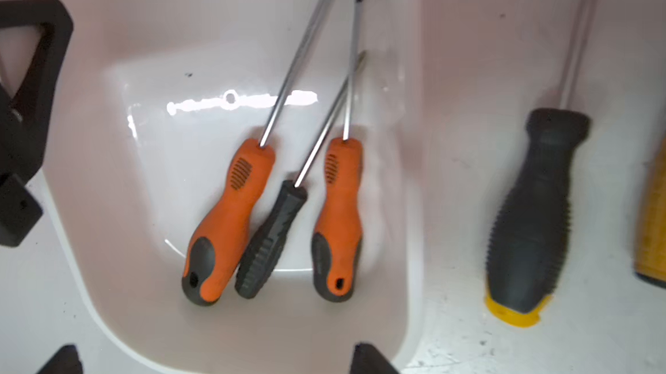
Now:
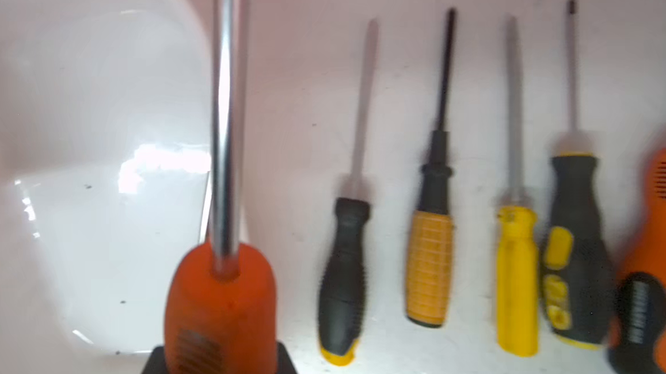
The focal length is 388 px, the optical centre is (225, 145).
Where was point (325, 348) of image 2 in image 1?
[495, 300]
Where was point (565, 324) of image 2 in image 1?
out of view
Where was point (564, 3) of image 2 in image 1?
out of view
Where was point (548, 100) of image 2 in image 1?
out of view
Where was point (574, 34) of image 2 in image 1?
out of view
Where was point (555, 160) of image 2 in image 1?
out of view
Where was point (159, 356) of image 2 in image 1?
on the gripper
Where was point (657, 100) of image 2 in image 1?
out of view
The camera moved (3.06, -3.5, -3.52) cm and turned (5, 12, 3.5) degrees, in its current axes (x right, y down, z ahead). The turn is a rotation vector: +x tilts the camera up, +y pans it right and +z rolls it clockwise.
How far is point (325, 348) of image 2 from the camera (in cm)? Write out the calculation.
In image 1: (495, 300)
Lens distortion: small, but non-square pixels can throw off triangulation
Estimated depth: about 22.2 cm
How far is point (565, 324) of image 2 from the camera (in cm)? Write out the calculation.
In image 1: out of view, so can't triangulate
Estimated depth: about 18.1 cm
